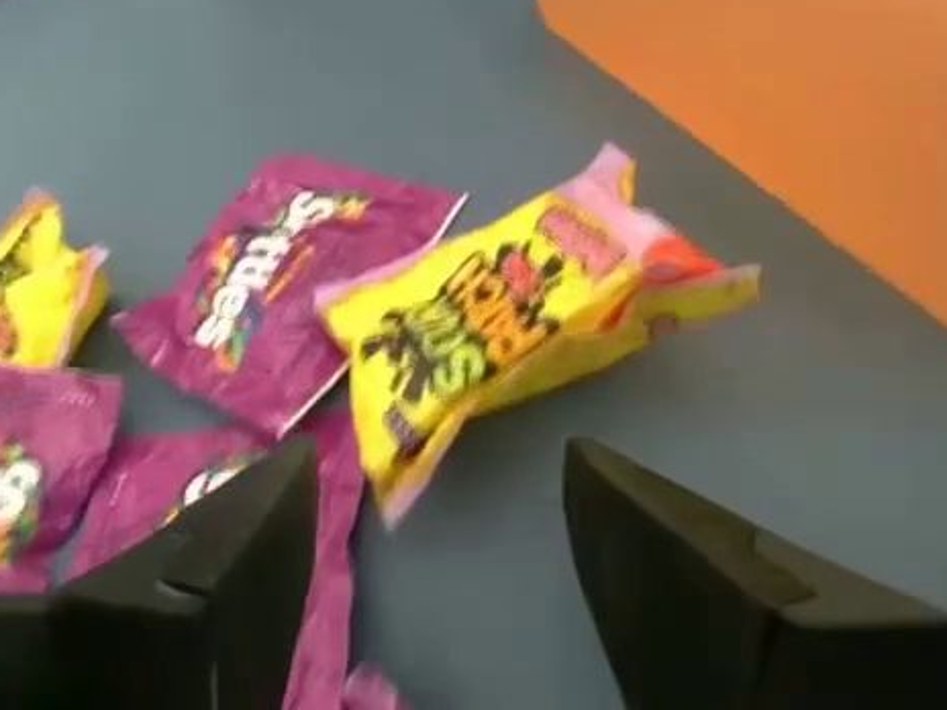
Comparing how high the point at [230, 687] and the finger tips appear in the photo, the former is lower.
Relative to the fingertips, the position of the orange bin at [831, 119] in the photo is higher.
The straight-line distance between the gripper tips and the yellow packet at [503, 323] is 1 in.
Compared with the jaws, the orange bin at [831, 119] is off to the right.
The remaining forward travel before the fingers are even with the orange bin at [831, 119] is 1 in.
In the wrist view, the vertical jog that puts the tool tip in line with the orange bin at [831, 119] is 2 in up.
